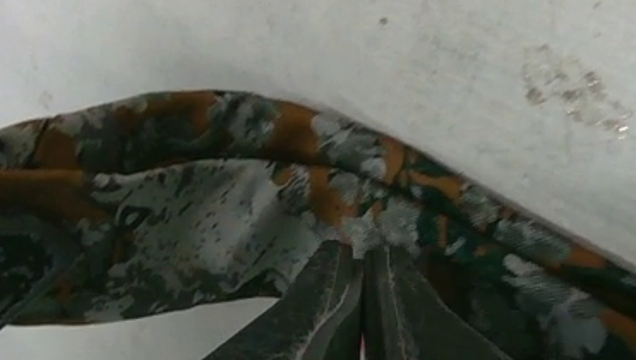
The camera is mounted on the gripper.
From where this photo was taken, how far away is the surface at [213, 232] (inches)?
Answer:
6.2
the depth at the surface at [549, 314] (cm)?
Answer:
12.5
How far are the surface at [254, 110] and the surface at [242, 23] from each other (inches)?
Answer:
1.5
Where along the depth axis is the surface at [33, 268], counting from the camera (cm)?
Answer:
13.8
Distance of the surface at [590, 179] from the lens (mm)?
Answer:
128
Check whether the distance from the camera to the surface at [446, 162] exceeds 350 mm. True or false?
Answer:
False.
